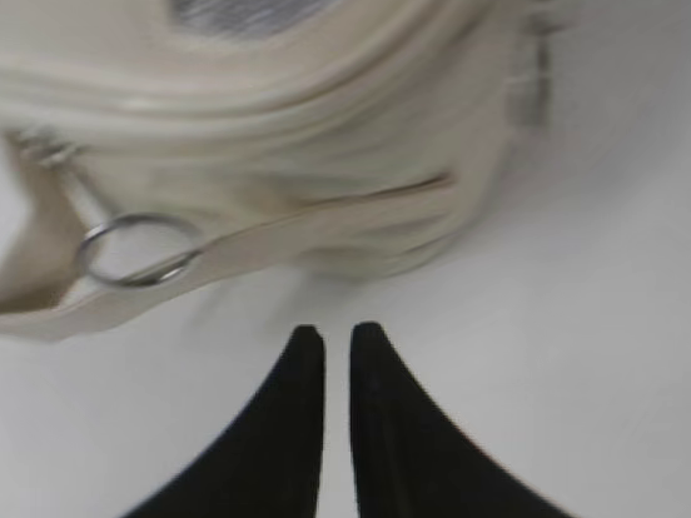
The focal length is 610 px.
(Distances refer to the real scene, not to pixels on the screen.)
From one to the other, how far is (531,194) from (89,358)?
18.5 cm

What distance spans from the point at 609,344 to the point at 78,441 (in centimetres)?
19.9

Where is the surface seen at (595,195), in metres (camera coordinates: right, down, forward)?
(0.092, -0.023, 0.228)

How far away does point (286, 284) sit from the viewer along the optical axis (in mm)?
240

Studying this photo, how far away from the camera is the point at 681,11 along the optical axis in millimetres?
239

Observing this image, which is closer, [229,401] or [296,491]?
[296,491]

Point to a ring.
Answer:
(138, 250)

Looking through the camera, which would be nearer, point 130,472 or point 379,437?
point 379,437

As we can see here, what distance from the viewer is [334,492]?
21.6 cm

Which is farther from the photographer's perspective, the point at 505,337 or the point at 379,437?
the point at 505,337

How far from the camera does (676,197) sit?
222 mm

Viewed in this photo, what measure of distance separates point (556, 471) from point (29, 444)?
0.645 feet

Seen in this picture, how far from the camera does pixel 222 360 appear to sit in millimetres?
237

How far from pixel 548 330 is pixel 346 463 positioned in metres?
0.085

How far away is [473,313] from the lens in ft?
0.737

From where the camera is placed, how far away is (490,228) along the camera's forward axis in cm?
23.3

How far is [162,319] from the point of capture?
24.6cm

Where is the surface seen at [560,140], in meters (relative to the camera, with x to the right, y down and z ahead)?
(0.082, -0.045, 0.236)
